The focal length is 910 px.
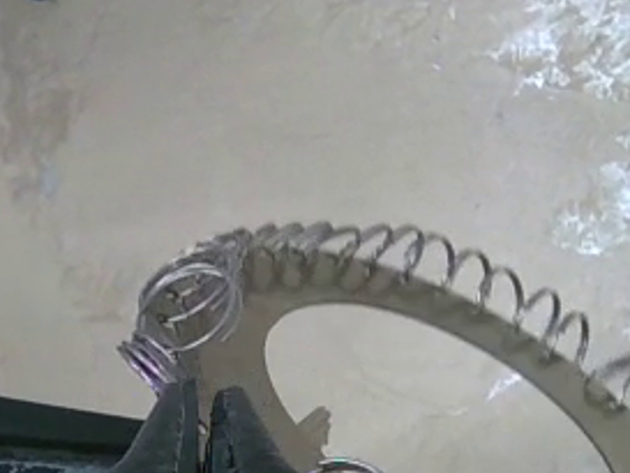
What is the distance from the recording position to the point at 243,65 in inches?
20.60

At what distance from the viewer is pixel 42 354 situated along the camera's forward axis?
2.020 feet

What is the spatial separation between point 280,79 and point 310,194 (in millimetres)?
68

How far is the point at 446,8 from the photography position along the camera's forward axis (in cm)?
45.1

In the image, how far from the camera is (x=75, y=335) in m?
0.596

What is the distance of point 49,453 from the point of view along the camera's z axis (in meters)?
0.155

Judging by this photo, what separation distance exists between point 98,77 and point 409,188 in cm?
24.9

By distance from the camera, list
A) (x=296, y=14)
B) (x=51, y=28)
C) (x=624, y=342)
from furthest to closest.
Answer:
(x=51, y=28)
(x=296, y=14)
(x=624, y=342)

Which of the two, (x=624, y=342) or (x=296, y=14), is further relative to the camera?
(x=296, y=14)

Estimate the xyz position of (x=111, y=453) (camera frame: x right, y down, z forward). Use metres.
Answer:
(-0.037, 0.039, 0.159)

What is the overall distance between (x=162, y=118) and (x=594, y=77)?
261mm

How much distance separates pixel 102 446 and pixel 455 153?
31.3 cm

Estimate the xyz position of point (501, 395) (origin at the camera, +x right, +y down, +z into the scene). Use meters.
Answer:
(0.085, 0.073, 0.420)

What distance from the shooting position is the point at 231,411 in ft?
0.422

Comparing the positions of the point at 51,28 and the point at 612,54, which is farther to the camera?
the point at 51,28

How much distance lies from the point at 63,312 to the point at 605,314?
1.181 feet

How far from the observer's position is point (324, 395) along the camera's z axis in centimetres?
47.8

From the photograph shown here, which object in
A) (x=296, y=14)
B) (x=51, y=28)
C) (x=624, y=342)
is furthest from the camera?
(x=51, y=28)

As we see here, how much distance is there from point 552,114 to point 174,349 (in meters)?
0.284

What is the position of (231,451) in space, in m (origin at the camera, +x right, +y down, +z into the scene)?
(-0.010, 0.026, 0.110)

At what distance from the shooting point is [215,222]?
52.8cm

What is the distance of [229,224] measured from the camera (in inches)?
20.55
